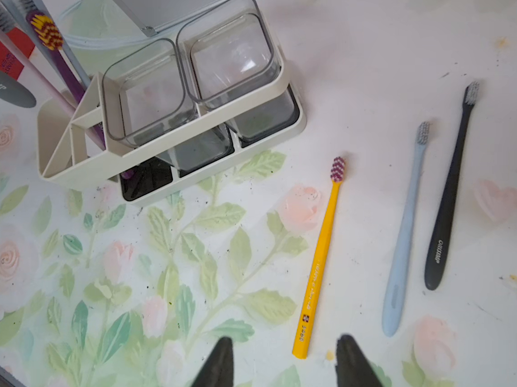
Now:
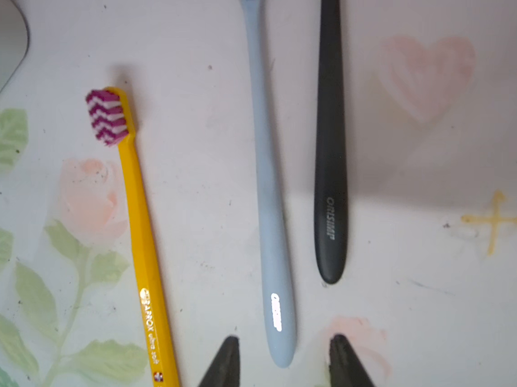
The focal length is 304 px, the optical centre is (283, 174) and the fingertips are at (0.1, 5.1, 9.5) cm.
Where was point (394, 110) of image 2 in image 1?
[479, 211]
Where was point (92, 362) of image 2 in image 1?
[255, 303]
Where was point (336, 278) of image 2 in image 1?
[433, 288]
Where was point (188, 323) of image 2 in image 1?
[330, 294]
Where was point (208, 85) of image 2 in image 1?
[387, 172]
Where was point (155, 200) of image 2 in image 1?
[338, 217]
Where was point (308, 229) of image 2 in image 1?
[423, 256]
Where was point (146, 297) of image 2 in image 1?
[316, 268]
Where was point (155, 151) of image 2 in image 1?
[347, 194]
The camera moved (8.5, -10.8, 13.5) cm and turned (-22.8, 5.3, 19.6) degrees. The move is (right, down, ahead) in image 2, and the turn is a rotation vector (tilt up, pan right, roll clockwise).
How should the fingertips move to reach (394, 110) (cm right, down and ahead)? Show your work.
Same point in image 1: (479, 211)
Lens distortion: small, but non-square pixels can throw off triangulation
Depth ≈ 13.2 cm
Right of the camera ≈ 4.8 cm
Down from the camera ≈ -2.6 cm
Offset = (right, down, depth) - fingertips = (4.8, -2.6, 13.2) - (0.1, 5.1, 9.5) = (4.7, -7.7, 3.7) cm
Would the fingertips close on that exact spot? no
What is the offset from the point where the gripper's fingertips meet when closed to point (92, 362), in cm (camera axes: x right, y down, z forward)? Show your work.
Same point in image 1: (255, 303)
Lens distortion: small
With the camera's turn undone = (255, 303) rotated by (22.8, -5.3, -19.6) degrees = (252, 184)
Disparity in y = 184 - 362 = -178 px
Pixels from centre = 184 - 174 = 10 px
Depth = (focal length · move down - pixels from centre · move ahead) / disparity = (304 · (-10.8) - 10 · 13.5) / (-178) = (-3283.2 - 135) / (-178) = -3418.2 / (-178) = 19.2 cm
Right of the camera ≈ -12.1 cm
Down from the camera ≈ 11.1 cm
Offset = (right, down, depth) - fingertips = (-12.1, 11.1, 19.2) - (0.1, 5.1, 9.5) = (-12.2, 6.0, 9.7) cm
Would the fingertips close on that exact spot? no
